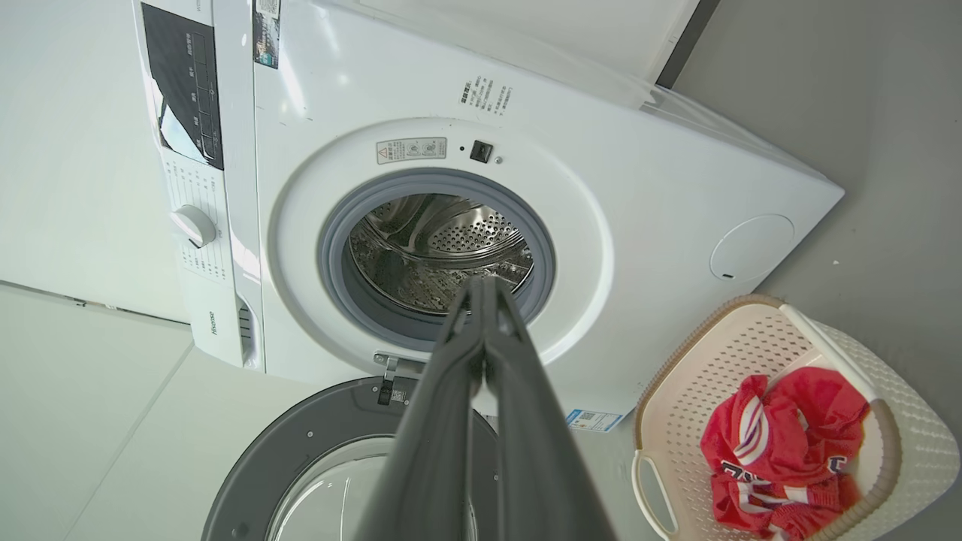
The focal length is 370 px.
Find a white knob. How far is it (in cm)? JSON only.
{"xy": [192, 222], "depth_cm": 46.2}
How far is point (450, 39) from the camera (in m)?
0.358
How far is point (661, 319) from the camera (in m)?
0.571
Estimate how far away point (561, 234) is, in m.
0.498
